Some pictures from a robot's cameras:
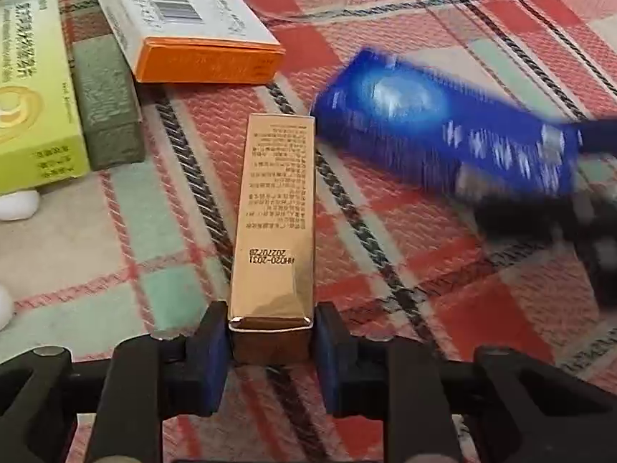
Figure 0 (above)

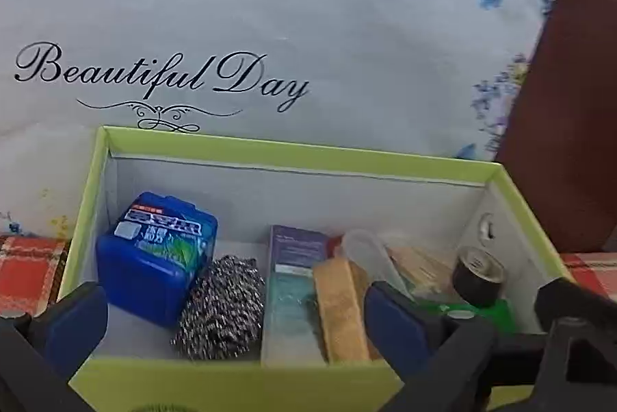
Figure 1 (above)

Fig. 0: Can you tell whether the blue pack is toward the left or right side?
right
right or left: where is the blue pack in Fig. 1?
left
